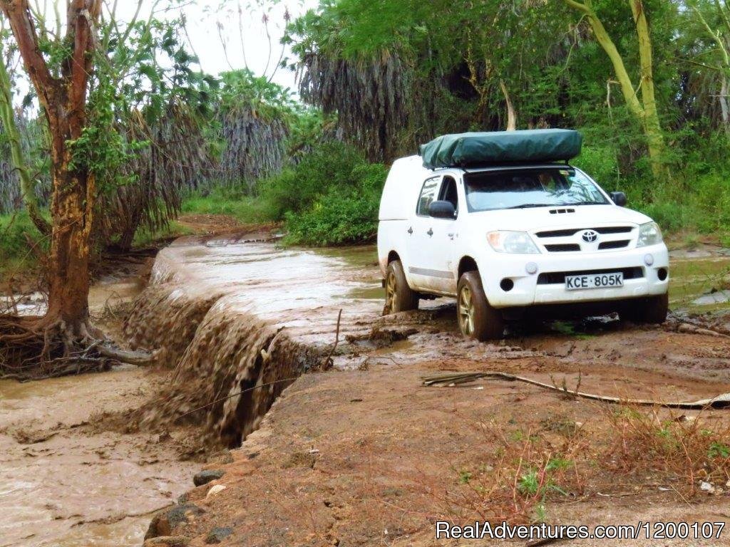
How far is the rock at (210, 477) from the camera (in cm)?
502.3
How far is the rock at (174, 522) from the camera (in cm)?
434.8
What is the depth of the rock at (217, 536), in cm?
404.7
